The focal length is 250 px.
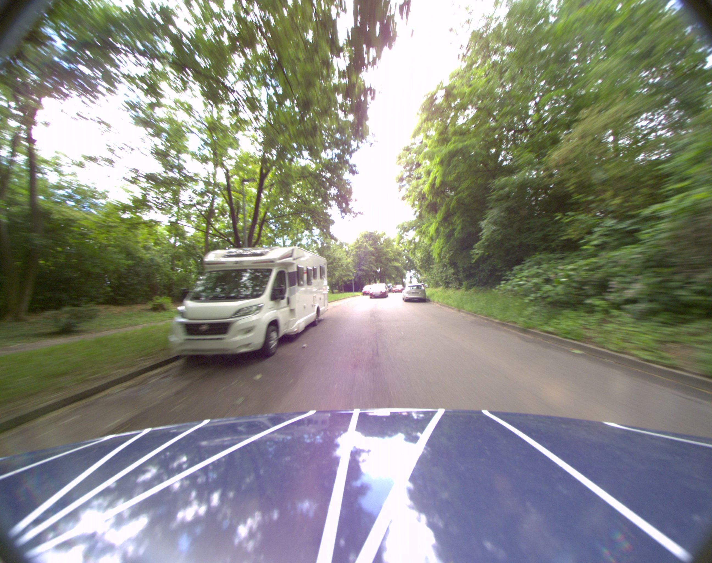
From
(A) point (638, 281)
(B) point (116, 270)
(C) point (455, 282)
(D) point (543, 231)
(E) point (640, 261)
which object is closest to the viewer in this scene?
(E) point (640, 261)

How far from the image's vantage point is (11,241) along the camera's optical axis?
10824 millimetres

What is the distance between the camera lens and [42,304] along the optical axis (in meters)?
12.8

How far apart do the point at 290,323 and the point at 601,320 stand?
24.9 ft

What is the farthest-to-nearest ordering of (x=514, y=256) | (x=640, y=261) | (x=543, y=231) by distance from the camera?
(x=514, y=256), (x=543, y=231), (x=640, y=261)

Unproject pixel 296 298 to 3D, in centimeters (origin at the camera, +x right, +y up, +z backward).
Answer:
(-174, -39, -713)

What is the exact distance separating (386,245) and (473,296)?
43472 millimetres

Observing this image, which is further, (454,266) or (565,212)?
(454,266)

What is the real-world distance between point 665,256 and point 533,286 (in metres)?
3.01

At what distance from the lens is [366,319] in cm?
1126

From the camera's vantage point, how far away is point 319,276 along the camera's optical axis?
400 inches

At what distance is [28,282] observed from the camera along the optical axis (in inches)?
428

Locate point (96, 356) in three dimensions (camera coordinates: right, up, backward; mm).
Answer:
(-6155, -1701, -5901)

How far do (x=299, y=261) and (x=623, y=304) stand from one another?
7855mm

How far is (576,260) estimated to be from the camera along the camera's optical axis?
7.96 m

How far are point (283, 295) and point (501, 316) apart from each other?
7.35 m

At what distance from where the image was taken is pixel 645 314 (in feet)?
16.0

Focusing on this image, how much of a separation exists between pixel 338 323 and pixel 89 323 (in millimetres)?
10537

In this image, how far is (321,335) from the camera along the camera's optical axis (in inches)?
324

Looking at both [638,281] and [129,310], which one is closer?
[638,281]

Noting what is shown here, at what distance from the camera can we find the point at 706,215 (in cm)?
414

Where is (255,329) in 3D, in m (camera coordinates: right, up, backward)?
(-2.06, -0.91, -5.07)
